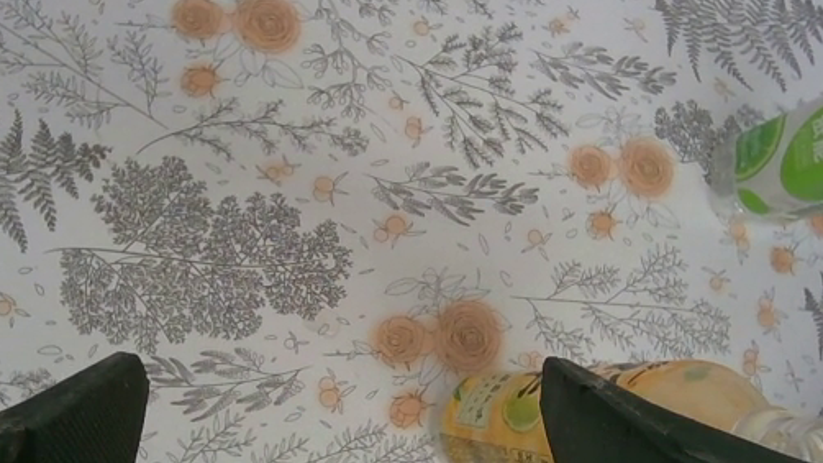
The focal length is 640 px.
For avoiding the amber bottle @ <505, 426>, which lateral direction is correct for the gripper? -> left
i want the green bottle @ <800, 155> where the amber bottle @ <505, 426> is. how far left/right, up/down and forward/back in camera terms? -> left 19.1 cm; down 13.6 cm; back 8.3 cm
